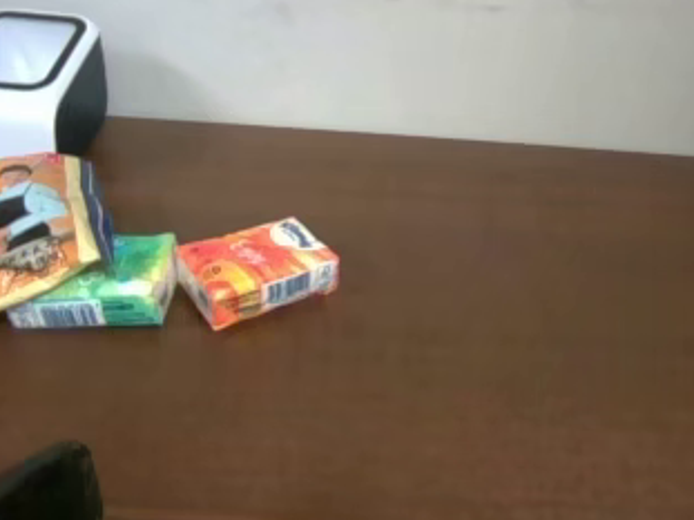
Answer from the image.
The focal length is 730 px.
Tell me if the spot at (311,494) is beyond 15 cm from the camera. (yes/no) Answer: Yes.
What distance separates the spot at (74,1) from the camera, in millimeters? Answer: Maybe 596 mm.
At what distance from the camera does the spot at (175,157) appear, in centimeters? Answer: 58 cm or so.
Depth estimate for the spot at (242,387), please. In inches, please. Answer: Approximately 14 in.
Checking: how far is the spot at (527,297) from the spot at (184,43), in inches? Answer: 14 in or so.
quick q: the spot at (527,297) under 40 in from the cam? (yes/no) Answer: Yes.
